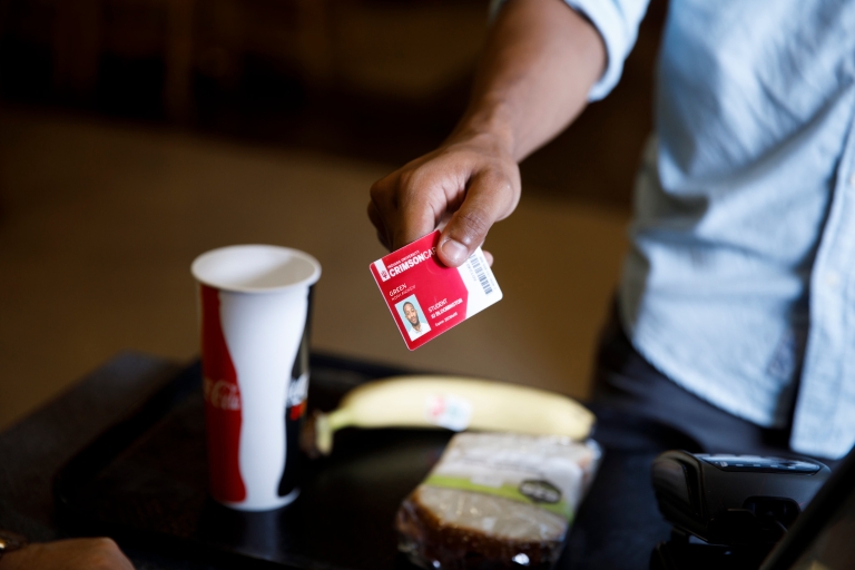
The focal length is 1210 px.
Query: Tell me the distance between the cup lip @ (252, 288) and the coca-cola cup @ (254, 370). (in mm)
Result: 58 millimeters.
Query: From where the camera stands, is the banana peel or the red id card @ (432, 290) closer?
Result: The red id card.
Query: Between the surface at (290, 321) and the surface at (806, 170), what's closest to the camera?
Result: The surface at (290, 321).
